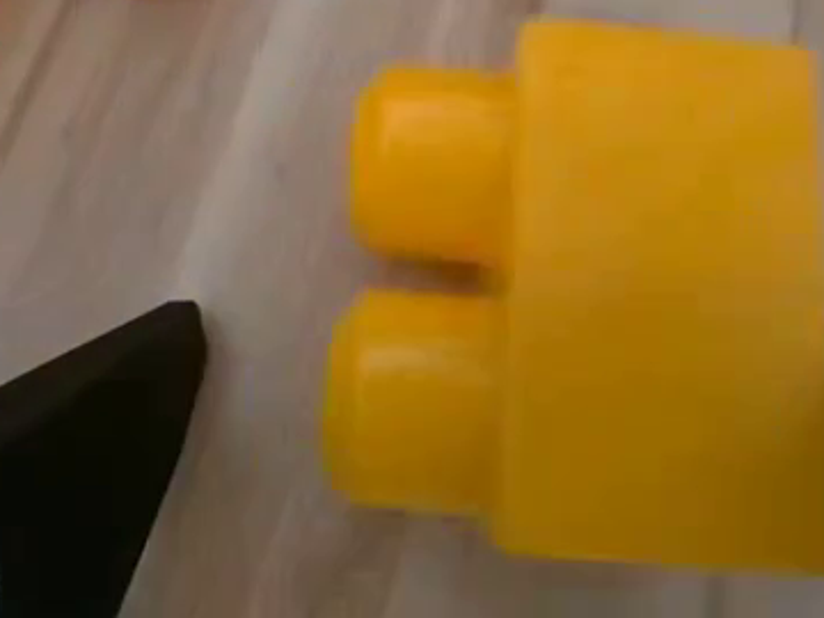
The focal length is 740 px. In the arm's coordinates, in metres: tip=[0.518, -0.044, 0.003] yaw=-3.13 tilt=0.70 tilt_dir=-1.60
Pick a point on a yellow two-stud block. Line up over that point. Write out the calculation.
Yellow two-stud block: pixel (635, 321)
Spot straight below the gripper: (478, 342)
Error right in the image ≈ 0.015 m
Error up in the image ≈ -0.002 m
Image right, in the arm's axes = (cos(yaw), sin(yaw)) = (cos(-3.13), sin(-3.13)) = (-1.000, -0.012)
Image up, in the arm's axes = (-sin(yaw), cos(yaw)) = (0.012, -1.000)
Move = error right × image right + error up × image up = 0.015 × (-1.000, -0.012) + (-0.002) × (0.012, -1.000) = (-0.015, 0.002) m
New position = tip + move = (0.518, -0.044) + (-0.015, 0.002) = (0.503, -0.042) m
Distance to move = √((-0.015)² + 0.002²) = 0.015 m
Already lined up (within 0.02 m)? 0.015 < 0.02, so yes
